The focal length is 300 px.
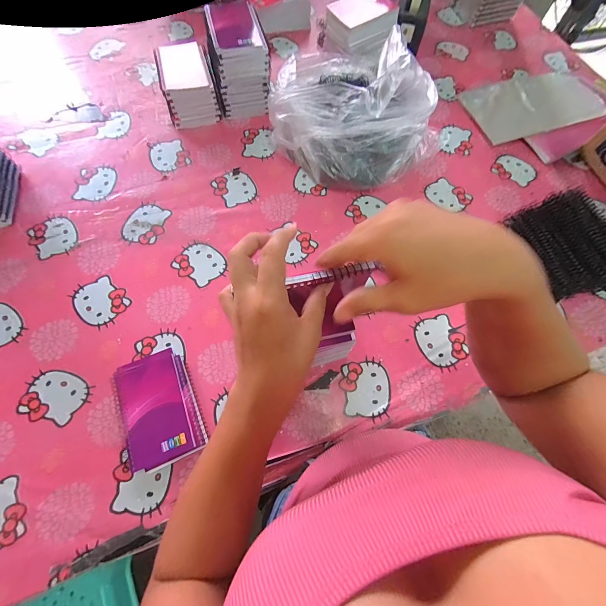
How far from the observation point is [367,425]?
1.345 feet

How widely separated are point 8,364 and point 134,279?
0.205 meters

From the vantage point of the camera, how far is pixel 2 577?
34.7 centimetres

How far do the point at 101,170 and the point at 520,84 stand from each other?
934 millimetres

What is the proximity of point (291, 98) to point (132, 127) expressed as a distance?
1.138 ft

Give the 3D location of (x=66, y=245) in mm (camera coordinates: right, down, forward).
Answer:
(-402, -98, 506)

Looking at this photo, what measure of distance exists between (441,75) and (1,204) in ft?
3.098

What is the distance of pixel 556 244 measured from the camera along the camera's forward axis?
0.474 metres

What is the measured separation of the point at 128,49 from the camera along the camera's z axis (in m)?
0.699

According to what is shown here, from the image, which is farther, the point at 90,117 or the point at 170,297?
the point at 90,117

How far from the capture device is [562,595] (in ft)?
0.410

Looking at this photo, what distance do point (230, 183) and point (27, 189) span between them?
366 millimetres

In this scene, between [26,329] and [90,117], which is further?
[90,117]

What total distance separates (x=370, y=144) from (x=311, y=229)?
0.560 ft

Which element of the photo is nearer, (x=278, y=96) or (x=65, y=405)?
(x=65, y=405)

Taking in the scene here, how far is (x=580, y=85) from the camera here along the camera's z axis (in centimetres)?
64.8

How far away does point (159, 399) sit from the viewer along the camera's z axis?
0.408m

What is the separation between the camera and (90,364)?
43.8cm

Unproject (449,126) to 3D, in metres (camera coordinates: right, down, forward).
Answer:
(0.312, -0.375, 0.634)

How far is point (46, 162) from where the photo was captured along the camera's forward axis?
1.868 feet

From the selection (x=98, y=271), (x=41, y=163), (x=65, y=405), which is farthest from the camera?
(x=41, y=163)

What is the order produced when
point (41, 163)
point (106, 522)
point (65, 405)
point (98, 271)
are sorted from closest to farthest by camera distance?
point (106, 522)
point (65, 405)
point (98, 271)
point (41, 163)

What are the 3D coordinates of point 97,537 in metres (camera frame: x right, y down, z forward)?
(-0.250, 0.286, 0.363)
